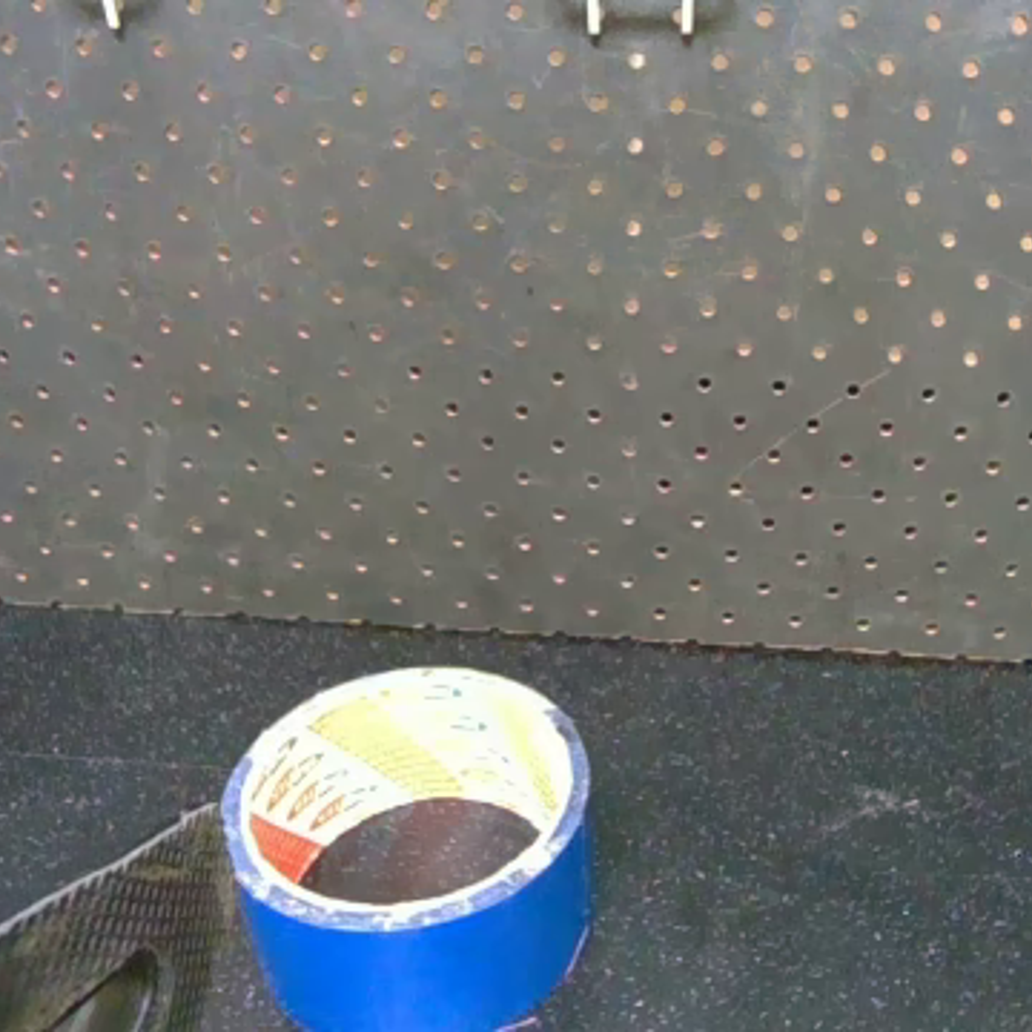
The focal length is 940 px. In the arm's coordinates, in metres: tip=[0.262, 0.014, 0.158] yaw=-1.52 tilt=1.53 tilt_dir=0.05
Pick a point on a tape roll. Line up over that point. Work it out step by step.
Tape roll: pixel (419, 735)
Spot straight below the gripper: below the picture
Offset right in the picture ~ -0.072 m
Offset up in the picture ~ 0.138 m
Picture right, in the arm's axes = (cos(yaw), sin(yaw)) = (cos(-1.52), sin(-1.52)) = (0.051, -0.999)
Picture up, in the arm's axes = (-sin(yaw), cos(yaw)) = (0.999, 0.051)
Move = offset right * picture right + offset up * picture up = -0.072 * (0.051, -0.999) + 0.138 * (0.999, 0.051) = (0.134, 0.079) m
New position = tip + move = (0.262, 0.014) + (0.134, 0.079) = (0.396, 0.093) m
Distance to move = sqrt(0.134**2 + 0.079**2) = 0.156 m
Lined up before moving (within 0.02 m)? 0.156 >= 0.02, so no
